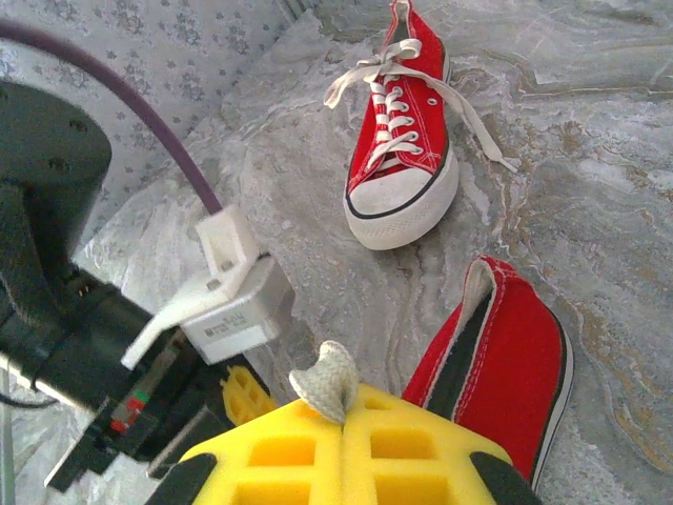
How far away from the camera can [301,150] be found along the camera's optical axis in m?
0.46

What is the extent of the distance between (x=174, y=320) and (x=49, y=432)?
0.36 metres

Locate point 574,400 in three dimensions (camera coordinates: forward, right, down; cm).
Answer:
(20.6, 12.0, 7.5)

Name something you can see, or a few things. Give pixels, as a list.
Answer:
- purple cable (137, 106)

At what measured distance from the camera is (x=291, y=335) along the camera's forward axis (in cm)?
32.3

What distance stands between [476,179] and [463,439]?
275 mm

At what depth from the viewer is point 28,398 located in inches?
18.54

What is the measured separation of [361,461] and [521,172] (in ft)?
0.93

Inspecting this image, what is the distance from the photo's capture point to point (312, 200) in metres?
0.40

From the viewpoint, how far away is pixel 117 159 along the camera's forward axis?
66.6 cm

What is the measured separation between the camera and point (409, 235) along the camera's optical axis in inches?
10.98

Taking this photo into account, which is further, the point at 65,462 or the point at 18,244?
the point at 65,462

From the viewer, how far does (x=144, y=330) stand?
18.9cm

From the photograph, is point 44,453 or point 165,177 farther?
point 165,177

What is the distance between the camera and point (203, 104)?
0.72 meters

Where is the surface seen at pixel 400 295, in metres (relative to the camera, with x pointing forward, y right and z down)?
(0.293, 0.044, 0.030)

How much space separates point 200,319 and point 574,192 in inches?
9.57
